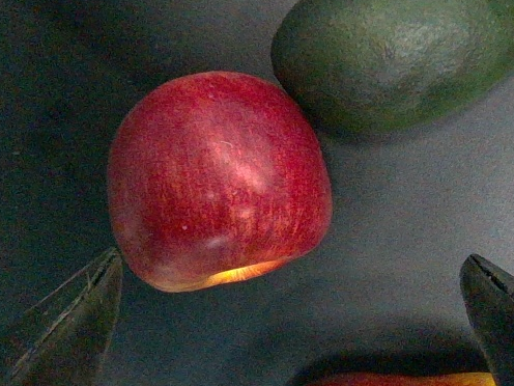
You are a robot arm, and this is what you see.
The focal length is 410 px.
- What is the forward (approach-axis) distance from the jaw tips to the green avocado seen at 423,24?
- 2 in ahead.
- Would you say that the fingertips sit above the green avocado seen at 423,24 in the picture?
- No.
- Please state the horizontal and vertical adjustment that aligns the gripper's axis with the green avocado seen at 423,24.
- Shift 2 in to the right and 2 in up.
